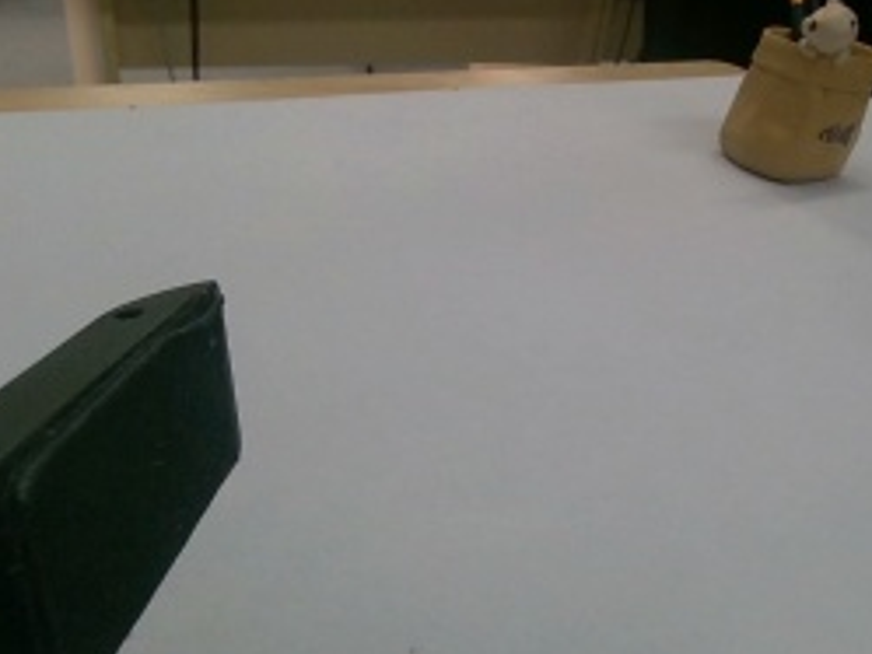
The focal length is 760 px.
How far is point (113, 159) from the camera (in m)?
0.343
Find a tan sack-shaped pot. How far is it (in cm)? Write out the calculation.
Pixel: (793, 120)
Edge pixels: (742, 83), (860, 128)
Size in the image = √((860 - 742)² + (128 - 83)²) = 126 px
True size ≈ 7.5 cm
Distance from the camera = focal length × true size / size in the image = 760 × 7.5 / 126 = 45.2 cm
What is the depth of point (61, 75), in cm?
225.7
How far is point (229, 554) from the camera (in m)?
0.182
